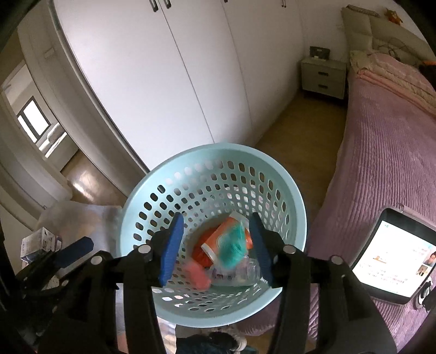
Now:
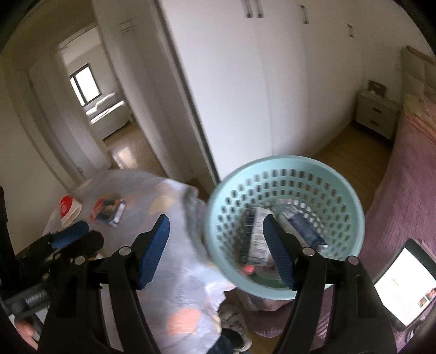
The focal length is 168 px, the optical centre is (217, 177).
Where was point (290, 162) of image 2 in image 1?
[204, 153]
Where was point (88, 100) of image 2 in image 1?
[39, 134]
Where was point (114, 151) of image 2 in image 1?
[73, 179]
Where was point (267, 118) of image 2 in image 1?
[197, 108]
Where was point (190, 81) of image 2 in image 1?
[100, 95]
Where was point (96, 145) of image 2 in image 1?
[54, 178]
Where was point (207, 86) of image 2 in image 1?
[119, 95]
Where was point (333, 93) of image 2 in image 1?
[271, 66]
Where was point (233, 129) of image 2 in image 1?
[159, 130]
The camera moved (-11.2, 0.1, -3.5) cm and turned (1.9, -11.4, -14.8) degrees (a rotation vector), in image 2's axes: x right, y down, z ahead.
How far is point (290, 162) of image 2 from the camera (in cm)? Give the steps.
Same point in image 1: (204, 153)
Lens distortion: too large to triangulate
Depth ≈ 32.4 cm
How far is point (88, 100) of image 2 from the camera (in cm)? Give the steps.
Same point in image 1: (39, 134)
Lens distortion: too large to triangulate
Depth ≈ 352.8 cm
